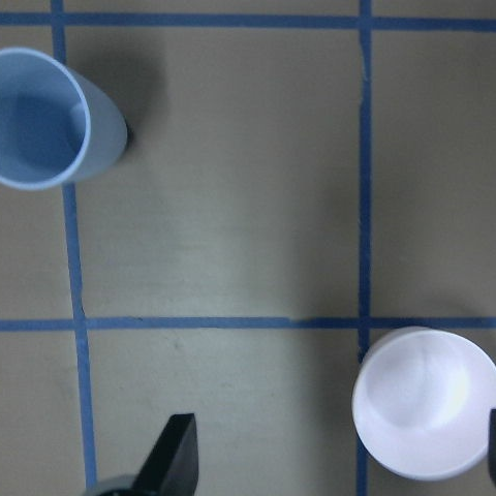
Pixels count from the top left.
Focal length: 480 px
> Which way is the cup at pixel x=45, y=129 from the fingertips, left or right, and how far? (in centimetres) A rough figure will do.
21 centimeters to the left
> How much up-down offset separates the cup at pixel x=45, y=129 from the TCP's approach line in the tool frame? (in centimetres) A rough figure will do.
12 centimeters up
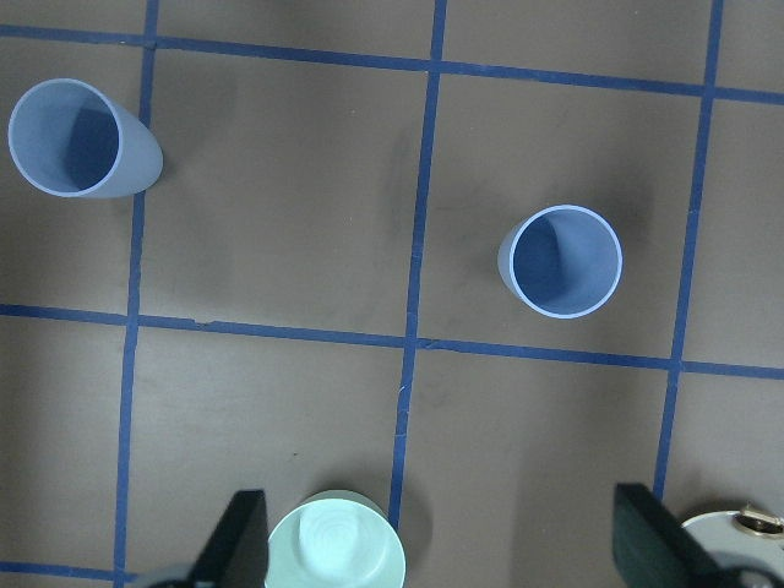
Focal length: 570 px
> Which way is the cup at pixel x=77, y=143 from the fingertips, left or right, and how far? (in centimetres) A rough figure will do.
26 centimeters to the left
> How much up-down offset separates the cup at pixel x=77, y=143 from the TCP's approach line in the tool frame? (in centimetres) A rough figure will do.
14 centimeters up
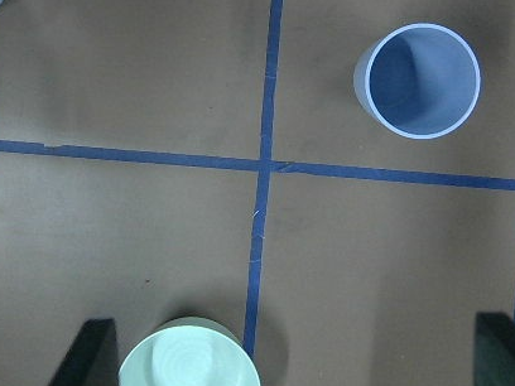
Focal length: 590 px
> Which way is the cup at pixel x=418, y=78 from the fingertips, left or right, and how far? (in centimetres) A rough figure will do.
13 centimeters to the right
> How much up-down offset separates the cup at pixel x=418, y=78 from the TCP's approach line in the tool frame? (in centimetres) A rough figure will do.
5 centimeters up
